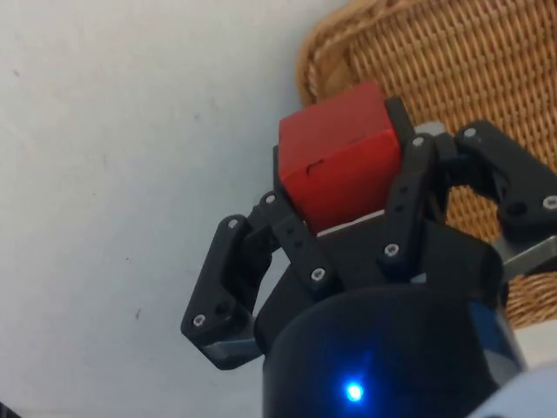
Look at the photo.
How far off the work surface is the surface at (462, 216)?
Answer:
1.5 cm
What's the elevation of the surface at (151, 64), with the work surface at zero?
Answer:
0.0 cm
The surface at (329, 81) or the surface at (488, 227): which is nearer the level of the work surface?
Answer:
The surface at (488, 227)
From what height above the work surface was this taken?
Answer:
35.2 cm
